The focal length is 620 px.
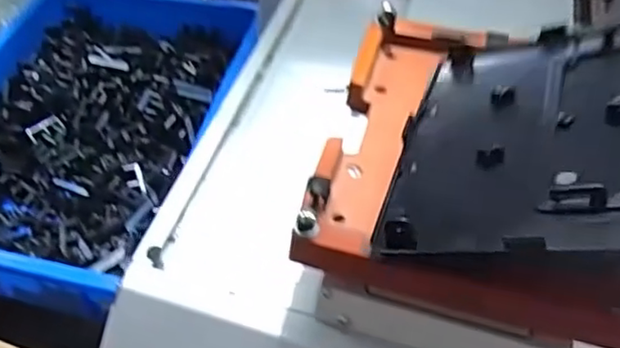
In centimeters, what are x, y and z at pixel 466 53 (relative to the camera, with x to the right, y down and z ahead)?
(9.2, -7.4, 42.4)

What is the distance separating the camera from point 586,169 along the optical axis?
0.308m

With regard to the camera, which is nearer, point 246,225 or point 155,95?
point 246,225

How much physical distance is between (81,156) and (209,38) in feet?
0.748

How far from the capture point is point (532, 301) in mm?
316

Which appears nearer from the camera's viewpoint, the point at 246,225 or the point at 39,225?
the point at 246,225

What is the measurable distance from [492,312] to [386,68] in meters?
0.186

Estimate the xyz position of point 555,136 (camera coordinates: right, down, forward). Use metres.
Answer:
(0.113, -0.017, 0.333)

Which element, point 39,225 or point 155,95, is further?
point 155,95

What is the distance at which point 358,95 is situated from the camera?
0.415 m

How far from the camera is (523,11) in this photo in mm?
563

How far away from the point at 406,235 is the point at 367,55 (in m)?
0.174

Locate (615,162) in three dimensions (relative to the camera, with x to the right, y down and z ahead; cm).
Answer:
(12.8, -0.3, 30.7)

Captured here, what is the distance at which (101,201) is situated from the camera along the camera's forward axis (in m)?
0.558

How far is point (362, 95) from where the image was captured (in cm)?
41.6

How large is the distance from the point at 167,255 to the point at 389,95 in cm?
17.5

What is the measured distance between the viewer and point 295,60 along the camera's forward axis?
53.2cm

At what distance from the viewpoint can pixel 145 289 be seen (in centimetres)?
34.9

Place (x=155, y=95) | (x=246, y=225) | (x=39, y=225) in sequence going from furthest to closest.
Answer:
(x=155, y=95) > (x=39, y=225) > (x=246, y=225)

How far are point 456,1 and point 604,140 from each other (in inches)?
10.71

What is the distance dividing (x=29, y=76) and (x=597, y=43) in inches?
21.01

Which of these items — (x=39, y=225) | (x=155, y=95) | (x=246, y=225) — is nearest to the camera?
(x=246, y=225)

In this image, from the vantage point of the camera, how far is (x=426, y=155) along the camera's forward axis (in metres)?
0.348
